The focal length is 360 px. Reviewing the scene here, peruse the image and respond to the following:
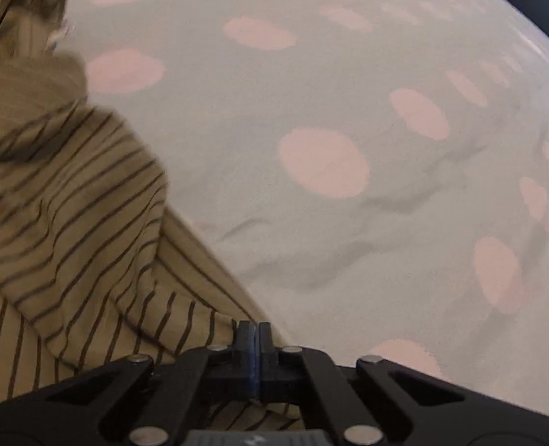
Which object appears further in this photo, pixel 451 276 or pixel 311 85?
pixel 311 85

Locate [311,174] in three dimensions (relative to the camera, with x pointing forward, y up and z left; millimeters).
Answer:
(263, 35, -27)

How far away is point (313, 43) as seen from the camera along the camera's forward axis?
0.356 m

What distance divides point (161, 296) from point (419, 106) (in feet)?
1.057

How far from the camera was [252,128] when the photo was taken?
0.271 metres

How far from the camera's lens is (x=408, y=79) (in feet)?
1.235

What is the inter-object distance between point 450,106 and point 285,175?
25.3 cm

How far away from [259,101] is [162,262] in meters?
0.171

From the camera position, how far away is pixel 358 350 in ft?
0.674

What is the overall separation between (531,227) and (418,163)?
151mm

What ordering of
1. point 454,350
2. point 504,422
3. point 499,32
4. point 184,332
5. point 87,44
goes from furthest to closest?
point 499,32 > point 87,44 > point 454,350 > point 184,332 > point 504,422

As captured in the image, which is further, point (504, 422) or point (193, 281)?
point (193, 281)

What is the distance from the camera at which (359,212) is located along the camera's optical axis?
25.8cm

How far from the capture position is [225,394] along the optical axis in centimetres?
9.0

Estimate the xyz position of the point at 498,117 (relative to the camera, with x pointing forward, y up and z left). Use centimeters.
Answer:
(40.7, 14.4, -29.8)

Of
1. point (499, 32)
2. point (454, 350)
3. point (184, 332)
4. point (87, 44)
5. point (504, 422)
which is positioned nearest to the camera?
point (504, 422)

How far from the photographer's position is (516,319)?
0.250m

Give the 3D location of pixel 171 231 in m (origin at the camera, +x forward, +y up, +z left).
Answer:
(0.182, -0.004, 0.053)

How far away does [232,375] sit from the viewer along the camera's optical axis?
0.090 metres

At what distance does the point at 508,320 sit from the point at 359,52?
1.024 ft

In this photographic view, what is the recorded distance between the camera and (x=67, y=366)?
0.439 feet

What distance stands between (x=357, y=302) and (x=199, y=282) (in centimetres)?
10.6

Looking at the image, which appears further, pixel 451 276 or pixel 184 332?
pixel 451 276
